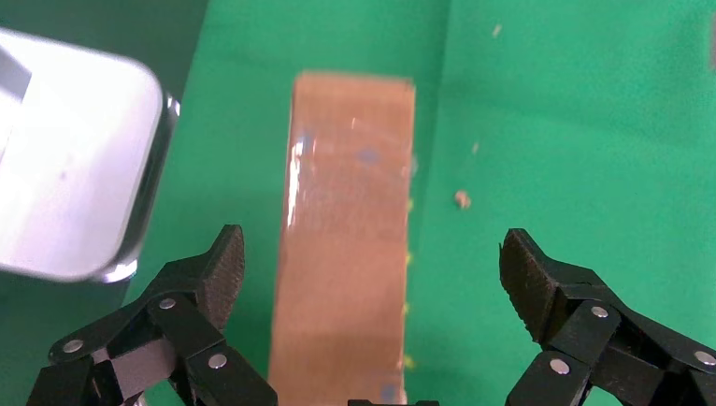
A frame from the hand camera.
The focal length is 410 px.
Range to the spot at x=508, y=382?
Roughly 39.8 cm.
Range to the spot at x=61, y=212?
Roughly 45.8 cm.
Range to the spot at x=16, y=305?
Roughly 45.2 cm.
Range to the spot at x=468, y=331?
Roughly 40.9 cm.
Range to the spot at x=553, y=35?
Roughly 50.0 cm.
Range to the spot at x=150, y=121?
Roughly 48.6 cm.
